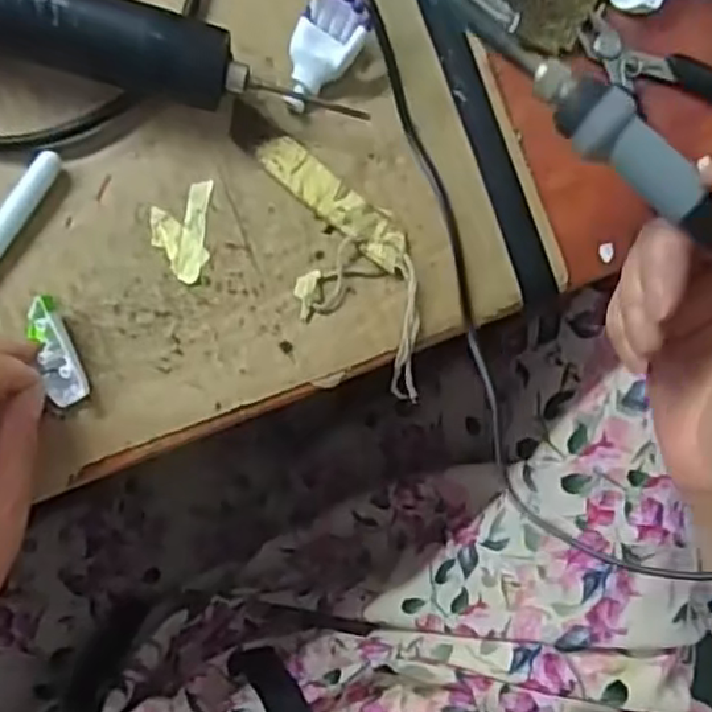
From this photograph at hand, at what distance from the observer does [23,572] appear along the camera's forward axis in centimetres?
58.3

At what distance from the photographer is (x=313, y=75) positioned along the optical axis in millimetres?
402

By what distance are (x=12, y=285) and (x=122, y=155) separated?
77 millimetres

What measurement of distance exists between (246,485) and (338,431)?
11.1cm

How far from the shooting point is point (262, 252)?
15.84 inches

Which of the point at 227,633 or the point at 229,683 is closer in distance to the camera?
the point at 229,683

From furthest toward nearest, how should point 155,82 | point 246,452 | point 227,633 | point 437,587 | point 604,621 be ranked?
point 246,452 > point 227,633 > point 437,587 > point 604,621 > point 155,82

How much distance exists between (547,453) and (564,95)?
230mm

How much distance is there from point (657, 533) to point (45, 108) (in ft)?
1.185

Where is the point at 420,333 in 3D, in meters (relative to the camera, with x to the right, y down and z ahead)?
(0.030, -0.009, 0.399)

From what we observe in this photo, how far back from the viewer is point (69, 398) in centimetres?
38.2

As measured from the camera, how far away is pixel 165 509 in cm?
68.9

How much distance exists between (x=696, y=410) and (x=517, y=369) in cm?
18.3

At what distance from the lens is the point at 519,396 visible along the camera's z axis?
1.626ft

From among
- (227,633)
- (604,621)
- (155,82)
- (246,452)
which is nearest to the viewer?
(155,82)

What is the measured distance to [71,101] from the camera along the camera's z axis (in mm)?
411

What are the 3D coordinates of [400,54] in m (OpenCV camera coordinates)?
(0.021, -0.134, 0.410)

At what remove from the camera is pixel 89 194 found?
0.405m

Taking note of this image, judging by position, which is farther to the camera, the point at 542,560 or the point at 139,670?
the point at 139,670

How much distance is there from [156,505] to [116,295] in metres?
0.330

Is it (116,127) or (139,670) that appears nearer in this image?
(116,127)

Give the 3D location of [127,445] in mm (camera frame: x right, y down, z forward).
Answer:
(-103, 42, 389)

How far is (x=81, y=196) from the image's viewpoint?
405 millimetres
